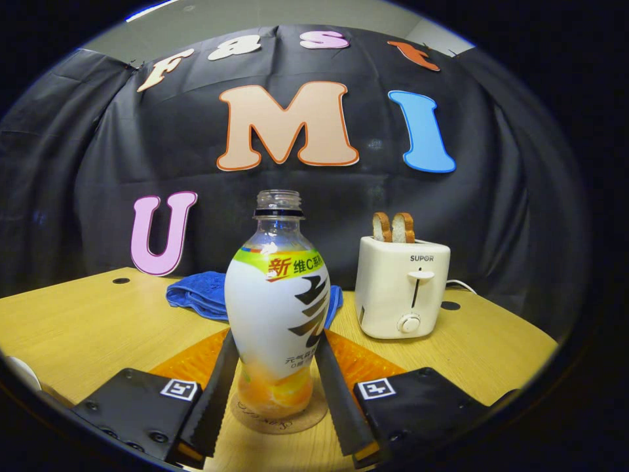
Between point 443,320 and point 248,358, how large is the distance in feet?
1.390

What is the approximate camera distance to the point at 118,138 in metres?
0.580

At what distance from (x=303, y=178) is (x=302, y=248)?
0.529 meters

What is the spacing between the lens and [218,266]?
2.140 feet

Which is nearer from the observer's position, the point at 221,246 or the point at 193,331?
the point at 193,331

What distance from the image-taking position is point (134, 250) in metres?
0.606

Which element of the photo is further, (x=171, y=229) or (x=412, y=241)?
(x=171, y=229)

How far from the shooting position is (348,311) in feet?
1.398

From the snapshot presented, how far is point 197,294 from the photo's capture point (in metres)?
0.381

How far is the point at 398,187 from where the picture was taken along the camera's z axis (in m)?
0.625

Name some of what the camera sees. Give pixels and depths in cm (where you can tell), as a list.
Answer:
- light wooden table [76, 327]
- folded blue towel [197, 295]: 38.2 cm
- white toaster [401, 288]: 28.1 cm
- uncapped bottle [278, 307]: 9.9 cm
- round coaster [282, 425]

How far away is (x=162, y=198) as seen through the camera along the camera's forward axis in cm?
63.4

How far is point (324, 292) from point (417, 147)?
27.86 inches

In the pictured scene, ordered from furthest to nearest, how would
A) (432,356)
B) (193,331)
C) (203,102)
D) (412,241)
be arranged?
(203,102) → (412,241) → (193,331) → (432,356)

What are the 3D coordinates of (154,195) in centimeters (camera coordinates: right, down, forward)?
(-61.4, -19.1, 63.3)

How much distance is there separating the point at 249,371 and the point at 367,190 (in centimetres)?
61.0

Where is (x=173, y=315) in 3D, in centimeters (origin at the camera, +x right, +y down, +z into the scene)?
(-27.3, 18.3, 32.3)

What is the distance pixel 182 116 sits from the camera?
57.2 centimetres
